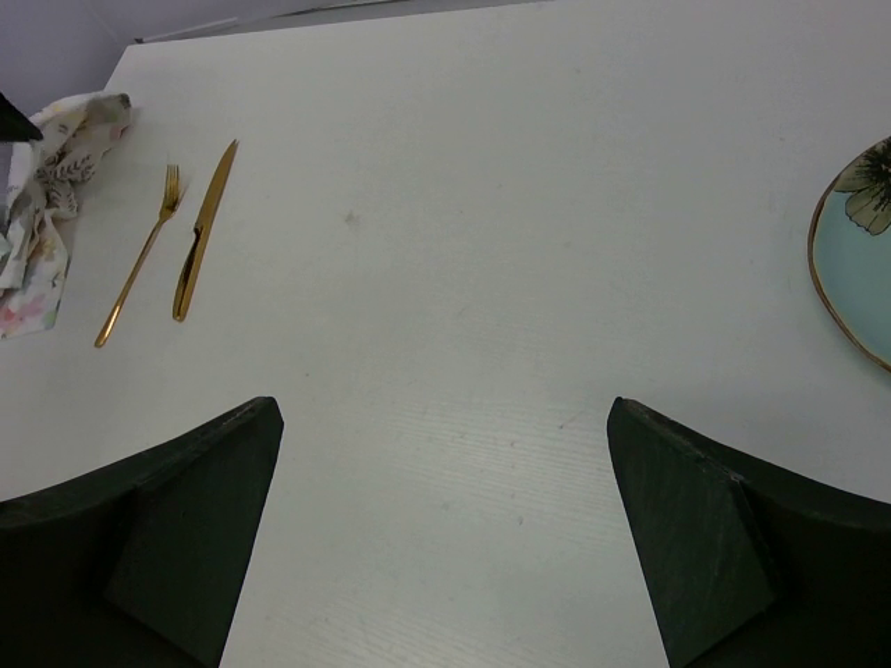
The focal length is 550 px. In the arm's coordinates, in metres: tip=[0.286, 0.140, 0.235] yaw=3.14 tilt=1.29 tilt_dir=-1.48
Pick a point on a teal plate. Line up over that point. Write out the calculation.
Teal plate: at (849, 240)
Where the gripper would land: (565, 504)
Offset right in the image: about 0.193 m
Offset up in the image: about 0.150 m
Image right, in the arm's axes = (cos(yaw), sin(yaw)) = (cos(3.14), sin(3.14)) = (-1.000, 0.002)
Image up, in the arm's axes = (-sin(yaw), cos(yaw)) = (-0.002, -1.000)
Move = offset right * image right + offset up * image up = 0.193 * (-1.000, 0.002) + 0.150 * (-0.002, -1.000) = (-0.193, -0.150) m
New position = tip + move = (0.286, 0.140) + (-0.193, -0.150) = (0.093, -0.010) m
Length of the move = sqrt((-0.193)^2 + (-0.150)^2) = 0.244 m
Lined up to begin with (within 0.02 m)? 0.244 >= 0.02, so no
